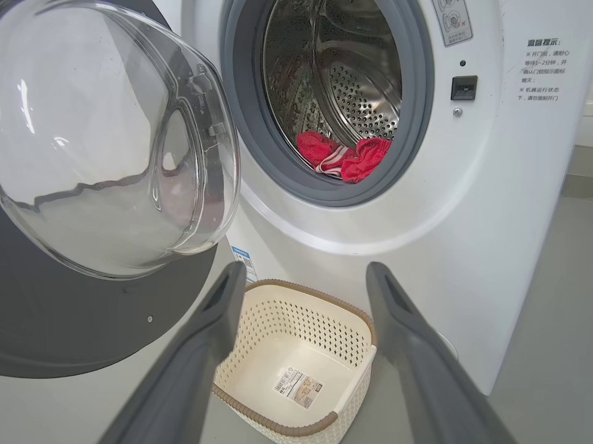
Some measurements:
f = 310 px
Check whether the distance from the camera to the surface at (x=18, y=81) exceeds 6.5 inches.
Yes

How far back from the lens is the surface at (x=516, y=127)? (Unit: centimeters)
The depth is 25.9 centimeters.

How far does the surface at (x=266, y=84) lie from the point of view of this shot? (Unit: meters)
The depth is 0.528 meters.

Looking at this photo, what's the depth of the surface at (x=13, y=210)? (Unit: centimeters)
22.4 centimeters from the camera.

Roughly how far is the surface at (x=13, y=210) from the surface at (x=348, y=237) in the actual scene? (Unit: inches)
Close to 15.6 inches.

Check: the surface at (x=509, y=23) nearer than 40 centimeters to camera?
Yes

